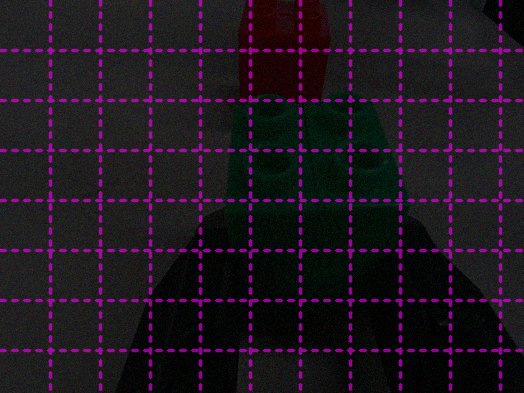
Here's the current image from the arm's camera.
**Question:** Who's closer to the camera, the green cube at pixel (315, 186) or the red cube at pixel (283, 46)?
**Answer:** green cube

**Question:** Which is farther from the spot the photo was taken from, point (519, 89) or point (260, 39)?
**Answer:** point (519, 89)

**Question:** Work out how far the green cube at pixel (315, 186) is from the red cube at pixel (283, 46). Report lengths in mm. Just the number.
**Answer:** 68

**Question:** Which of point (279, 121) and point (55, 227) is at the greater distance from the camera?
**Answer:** point (55, 227)

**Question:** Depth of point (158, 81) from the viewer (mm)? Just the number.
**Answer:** 168

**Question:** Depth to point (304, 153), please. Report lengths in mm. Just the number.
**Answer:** 76

